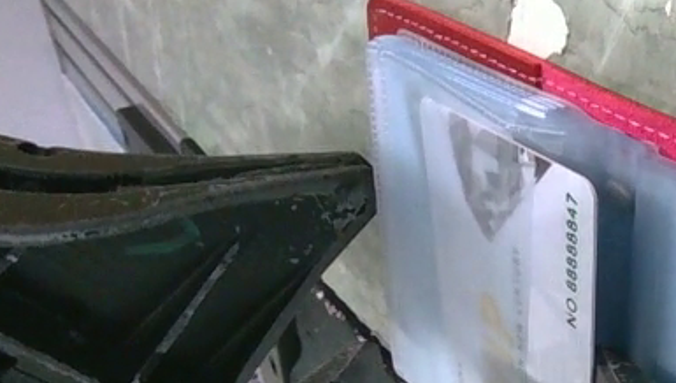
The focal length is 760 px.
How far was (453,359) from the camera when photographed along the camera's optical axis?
6.95 inches

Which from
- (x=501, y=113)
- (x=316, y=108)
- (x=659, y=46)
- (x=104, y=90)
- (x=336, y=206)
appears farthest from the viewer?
(x=104, y=90)

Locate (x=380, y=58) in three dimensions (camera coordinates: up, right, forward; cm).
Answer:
(2.8, 1.0, 16.9)

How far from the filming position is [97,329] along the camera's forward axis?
0.608 ft

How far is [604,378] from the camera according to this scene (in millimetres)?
114

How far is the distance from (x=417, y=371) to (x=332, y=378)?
0.081 metres

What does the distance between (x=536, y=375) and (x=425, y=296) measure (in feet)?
0.137

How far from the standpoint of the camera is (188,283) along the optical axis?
19.0 centimetres

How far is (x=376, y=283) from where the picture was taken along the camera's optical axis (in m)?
0.244

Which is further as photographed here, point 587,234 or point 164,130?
point 164,130

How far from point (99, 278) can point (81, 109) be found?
1.544ft

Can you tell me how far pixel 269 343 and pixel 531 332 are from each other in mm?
84

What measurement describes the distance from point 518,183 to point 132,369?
0.352 ft

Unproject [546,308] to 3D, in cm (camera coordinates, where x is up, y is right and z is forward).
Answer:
(-2.1, 3.8, 13.5)

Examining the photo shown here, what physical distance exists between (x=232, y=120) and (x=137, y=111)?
0.521ft

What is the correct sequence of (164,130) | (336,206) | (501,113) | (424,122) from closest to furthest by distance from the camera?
1. (501,113)
2. (424,122)
3. (336,206)
4. (164,130)

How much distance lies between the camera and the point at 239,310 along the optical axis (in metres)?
0.198

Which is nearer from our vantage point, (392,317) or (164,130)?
(392,317)

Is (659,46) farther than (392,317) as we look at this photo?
No

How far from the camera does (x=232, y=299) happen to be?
19.6cm

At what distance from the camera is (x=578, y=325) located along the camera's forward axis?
128mm

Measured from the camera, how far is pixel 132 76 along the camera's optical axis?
18.18 inches

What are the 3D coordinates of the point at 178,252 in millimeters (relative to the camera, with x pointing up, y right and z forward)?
(-14, -35, 187)
